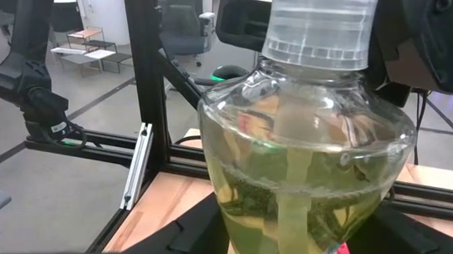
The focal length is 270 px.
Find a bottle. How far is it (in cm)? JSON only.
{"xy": [308, 142], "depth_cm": 6.8}
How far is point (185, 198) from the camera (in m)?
0.504
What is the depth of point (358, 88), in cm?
7.8
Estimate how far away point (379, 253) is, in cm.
7.6
